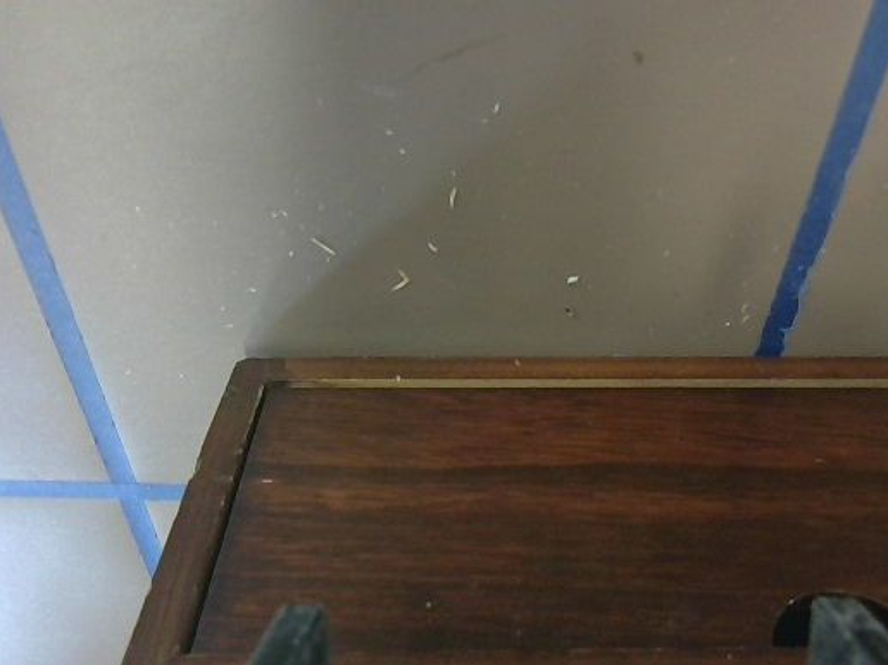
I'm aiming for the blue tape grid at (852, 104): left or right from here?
right

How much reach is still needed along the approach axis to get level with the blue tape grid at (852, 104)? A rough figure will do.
~9 centimeters

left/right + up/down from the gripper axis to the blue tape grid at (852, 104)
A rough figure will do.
right: 8 centimeters and up: 11 centimeters

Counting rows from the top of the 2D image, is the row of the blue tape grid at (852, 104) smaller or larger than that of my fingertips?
smaller

